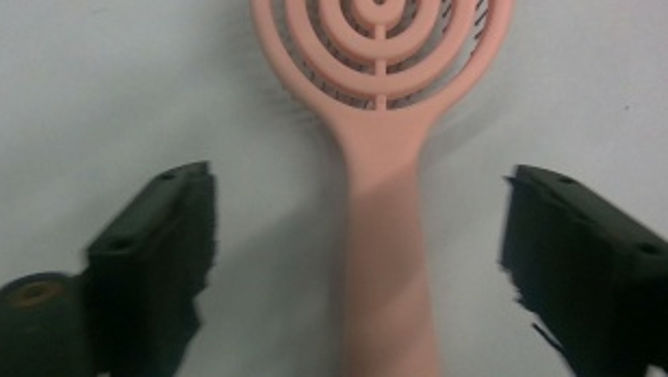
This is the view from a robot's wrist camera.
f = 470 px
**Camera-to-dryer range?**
I can't see the dryer here.

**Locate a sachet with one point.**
This image doesn't seem to have a sachet in it.

